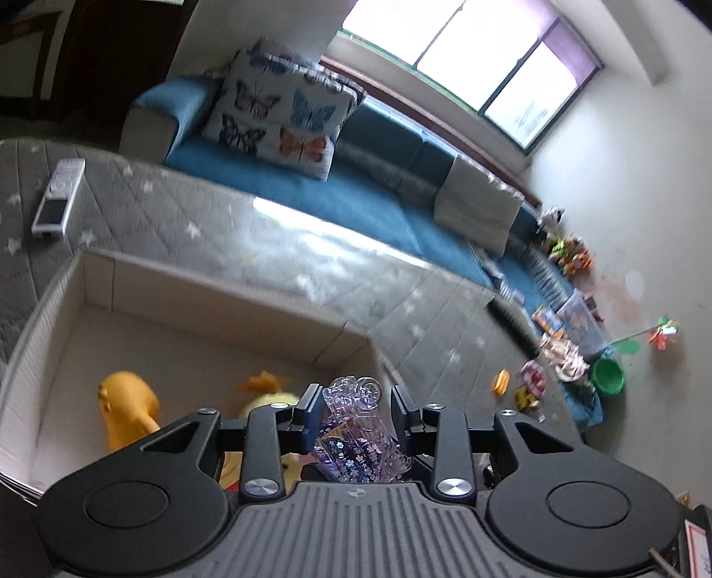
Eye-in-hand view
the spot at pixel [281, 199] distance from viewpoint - 115 cm
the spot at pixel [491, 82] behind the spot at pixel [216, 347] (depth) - 182 cm
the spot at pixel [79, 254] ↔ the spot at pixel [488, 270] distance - 187 cm
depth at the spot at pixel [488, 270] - 178 cm
